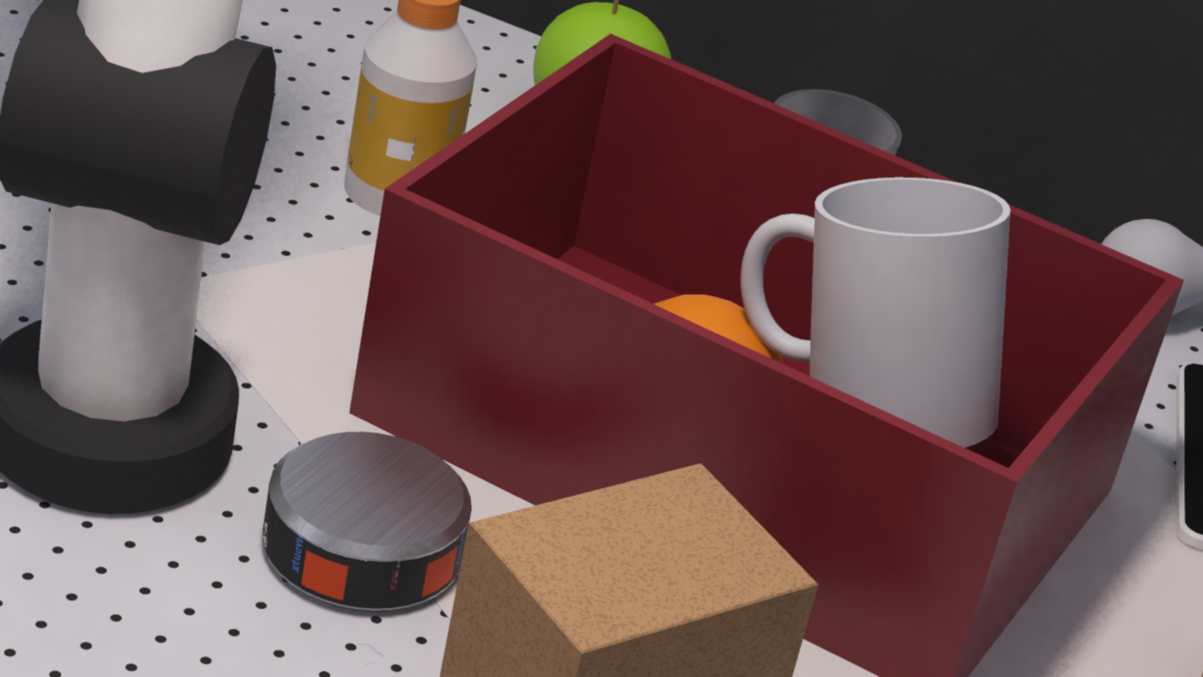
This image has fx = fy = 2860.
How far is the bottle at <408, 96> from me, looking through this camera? 4.6 ft or so.
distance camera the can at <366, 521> About 3.8 ft from the camera.
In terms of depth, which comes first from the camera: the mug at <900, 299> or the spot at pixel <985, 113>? Looks like the mug at <900, 299>.
